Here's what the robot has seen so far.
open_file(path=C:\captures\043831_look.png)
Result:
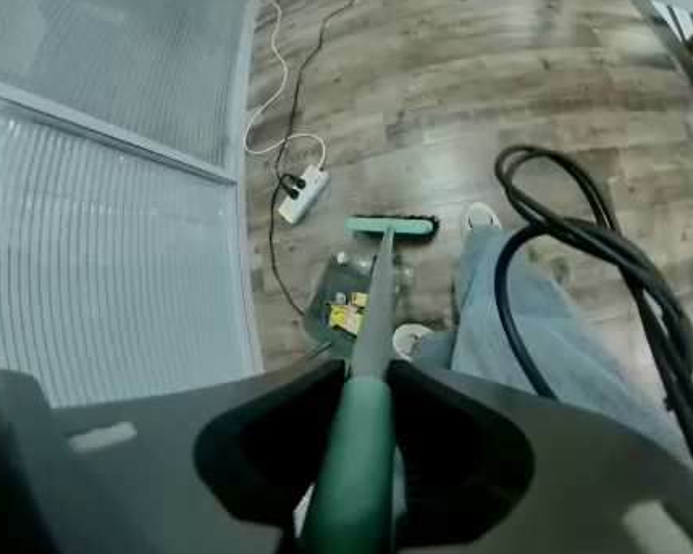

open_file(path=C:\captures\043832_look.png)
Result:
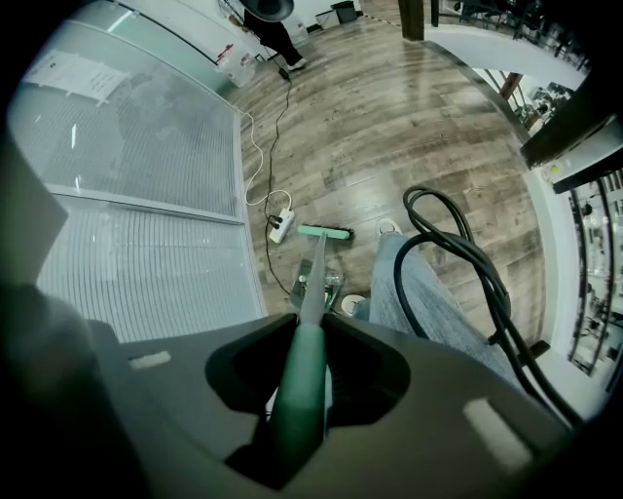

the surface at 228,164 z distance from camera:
101.7 cm.
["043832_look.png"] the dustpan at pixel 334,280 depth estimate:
76.7 cm.
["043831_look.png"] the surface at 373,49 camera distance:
71.3 cm.
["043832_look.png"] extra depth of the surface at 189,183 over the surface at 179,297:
16.9 cm.
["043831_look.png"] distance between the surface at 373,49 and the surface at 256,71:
61.3 cm.
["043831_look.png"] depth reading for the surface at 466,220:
64.4 cm.
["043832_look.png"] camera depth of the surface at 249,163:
107.8 cm.
